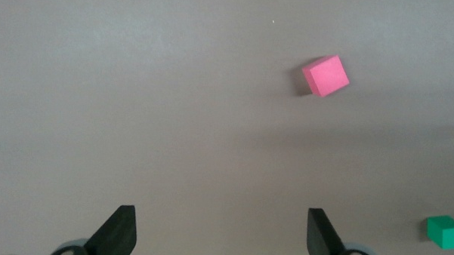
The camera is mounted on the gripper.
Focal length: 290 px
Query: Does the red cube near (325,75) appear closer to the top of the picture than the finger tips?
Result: yes
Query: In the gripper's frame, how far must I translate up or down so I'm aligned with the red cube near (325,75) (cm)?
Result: up by 10.0
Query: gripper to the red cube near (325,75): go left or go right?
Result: right
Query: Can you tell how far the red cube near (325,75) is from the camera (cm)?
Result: 54.9
